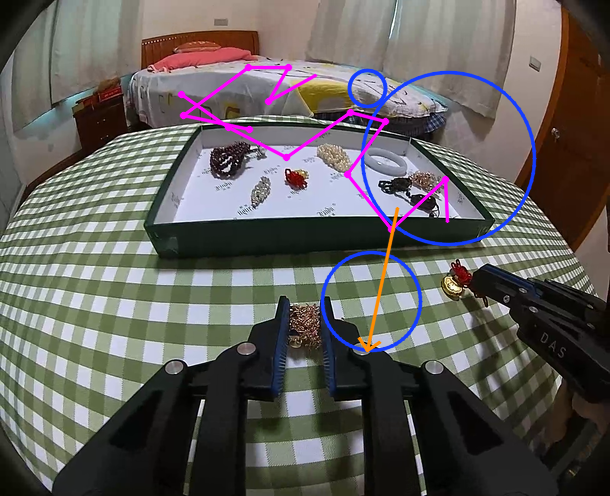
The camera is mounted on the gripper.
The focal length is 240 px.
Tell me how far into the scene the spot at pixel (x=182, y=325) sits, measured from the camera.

Approx. 12.6 cm

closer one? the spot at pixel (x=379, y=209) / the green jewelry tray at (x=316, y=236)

The green jewelry tray at (x=316, y=236)

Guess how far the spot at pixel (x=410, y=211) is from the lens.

Approx. 23.8 cm

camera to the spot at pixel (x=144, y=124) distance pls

Approx. 152.8 cm

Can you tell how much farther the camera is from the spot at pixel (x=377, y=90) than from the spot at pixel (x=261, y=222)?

Approx. 66.8 cm

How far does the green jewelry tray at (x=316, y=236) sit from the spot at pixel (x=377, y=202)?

Approx. 10.6 cm

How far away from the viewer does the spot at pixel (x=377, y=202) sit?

Approx. 23.9 cm

